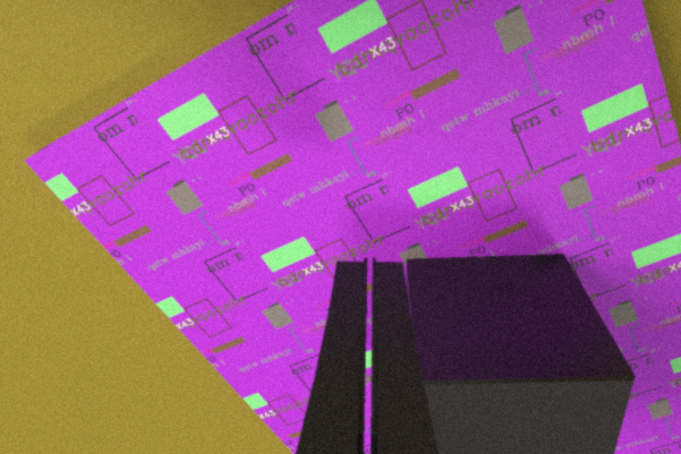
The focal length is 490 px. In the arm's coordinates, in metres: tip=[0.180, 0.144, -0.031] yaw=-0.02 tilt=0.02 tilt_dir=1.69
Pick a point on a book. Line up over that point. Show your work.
Book: at (418, 154)
Where the gripper would land: (371, 185)
Offset right in the picture ≈ 0.013 m
Offset up in the picture ≈ 0.009 m
Picture right, in the arm's axes = (cos(yaw), sin(yaw)) = (cos(-0.02), sin(-0.02)) = (1.000, -0.020)
Picture up, in the arm's axes = (-sin(yaw), cos(yaw)) = (0.020, 1.000)
Move = offset right * picture right + offset up * picture up = 0.013 * (1.000, -0.020) + 0.009 * (0.020, 1.000) = (0.013, 0.009) m
New position = tip + move = (0.180, 0.144) + (0.013, 0.009) = (0.193, 0.153) m
Length of the move = sqrt(0.013^2 + 0.009^2) = 0.016 m
Lined up to begin with (within 0.02 m)? 0.016 < 0.02, so yes
